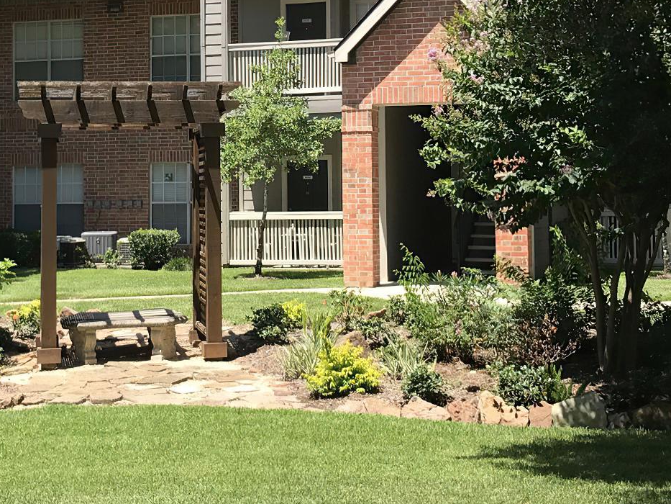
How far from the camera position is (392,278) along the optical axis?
66.9 ft

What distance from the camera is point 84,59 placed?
93.9ft

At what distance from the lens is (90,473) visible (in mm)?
8328

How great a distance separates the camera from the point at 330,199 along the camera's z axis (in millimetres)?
26915

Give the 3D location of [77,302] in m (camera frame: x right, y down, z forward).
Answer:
(-3.88, 0.76, 19.05)

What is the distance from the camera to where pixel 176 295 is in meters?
19.8

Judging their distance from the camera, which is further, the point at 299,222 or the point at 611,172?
the point at 299,222

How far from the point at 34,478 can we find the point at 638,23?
229 inches

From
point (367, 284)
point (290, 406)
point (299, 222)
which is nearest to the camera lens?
point (290, 406)

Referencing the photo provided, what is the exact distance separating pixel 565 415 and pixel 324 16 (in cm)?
1831

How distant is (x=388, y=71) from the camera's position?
20.0 meters

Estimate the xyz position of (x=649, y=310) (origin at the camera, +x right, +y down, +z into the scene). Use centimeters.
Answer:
(297, 54, 1232)

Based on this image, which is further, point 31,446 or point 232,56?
point 232,56

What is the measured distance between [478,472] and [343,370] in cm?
299

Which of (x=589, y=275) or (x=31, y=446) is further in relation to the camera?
(x=589, y=275)

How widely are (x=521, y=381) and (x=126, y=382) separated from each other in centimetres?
380

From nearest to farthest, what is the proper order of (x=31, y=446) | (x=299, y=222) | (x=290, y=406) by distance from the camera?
(x=31, y=446)
(x=290, y=406)
(x=299, y=222)

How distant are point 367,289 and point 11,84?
43.0ft

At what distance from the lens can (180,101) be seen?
1334 cm

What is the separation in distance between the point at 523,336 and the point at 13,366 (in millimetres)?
5143

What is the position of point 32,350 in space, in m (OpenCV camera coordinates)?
(-3.29, 1.06, 13.77)

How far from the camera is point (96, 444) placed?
9.34 m

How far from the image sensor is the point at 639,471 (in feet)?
27.4
